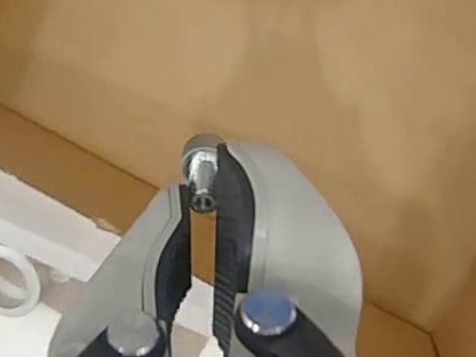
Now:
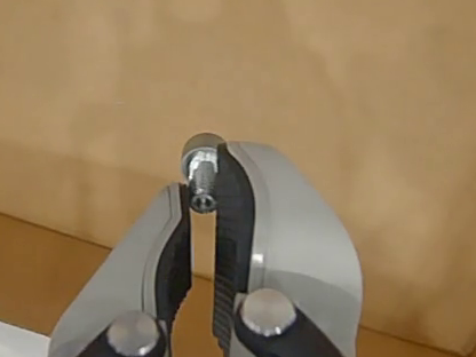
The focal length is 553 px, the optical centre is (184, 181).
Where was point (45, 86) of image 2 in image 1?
[109, 24]
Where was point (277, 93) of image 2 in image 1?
[293, 56]
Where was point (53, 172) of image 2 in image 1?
[99, 99]
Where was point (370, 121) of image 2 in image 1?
[366, 91]
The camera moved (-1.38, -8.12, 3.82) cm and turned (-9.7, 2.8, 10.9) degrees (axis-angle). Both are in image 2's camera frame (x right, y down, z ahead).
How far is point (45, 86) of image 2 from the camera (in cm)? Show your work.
In image 1: (109, 24)
Lens distortion: small
Without the rotation = (109, 24) rotated by (9.7, -2.8, -10.9) degrees = (36, -63)
Shift in y = -63 − 86 = -149 px
Pixels from centre = -63 − 181 = -244 px
Depth = (focal length × move down − pixels from centre × move ahead) ÷ shift = (553 × (-8.12) − (-244) × 3.82) ÷ (-149) = (-4490.36 − (-932.08)) ÷ (-149) = -3558.28 ÷ (-149) = 23.9 cm
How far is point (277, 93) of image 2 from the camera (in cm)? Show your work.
In image 1: (293, 56)
Lens distortion: small
Without the rotation = (293, 56) rotated by (9.7, -2.8, -10.9) degrees = (235, -63)
Shift in y = -63 − 93 = -156 px
Pixels from centre = -63 − 181 = -244 px
Depth = (focal length × move down − pixels from centre × move ahead) ÷ shift = (553 × (-8.12) − (-244) × 3.82) ÷ (-156) = (-4490.36 − (-932.08)) ÷ (-156) = -3558.28 ÷ (-156) = 22.8 cm
